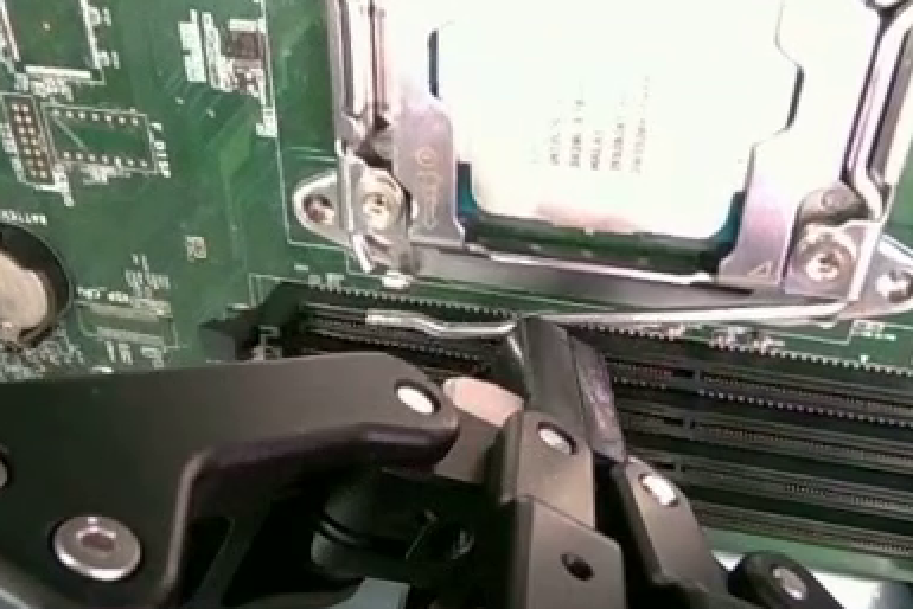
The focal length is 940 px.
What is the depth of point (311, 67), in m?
0.147
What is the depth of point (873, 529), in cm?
17.4
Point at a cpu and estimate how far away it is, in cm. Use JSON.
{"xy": [613, 72], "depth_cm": 12.9}
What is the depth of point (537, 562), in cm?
9.2
